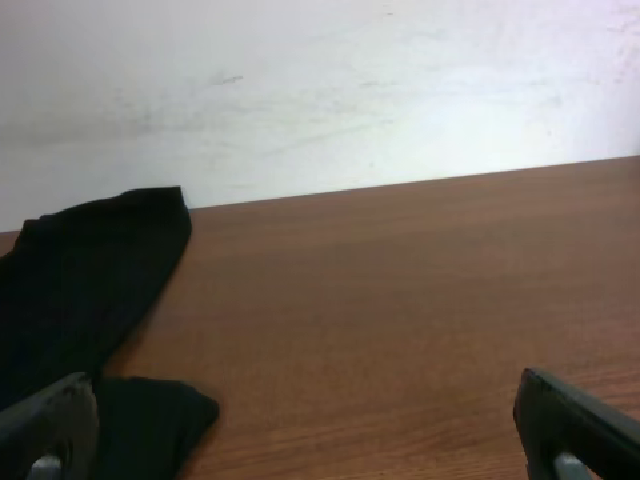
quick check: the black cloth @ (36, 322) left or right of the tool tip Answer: Left for the black cloth @ (36, 322).
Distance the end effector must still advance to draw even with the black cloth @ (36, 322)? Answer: 0.254 metres.
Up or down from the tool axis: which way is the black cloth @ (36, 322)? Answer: Go down.
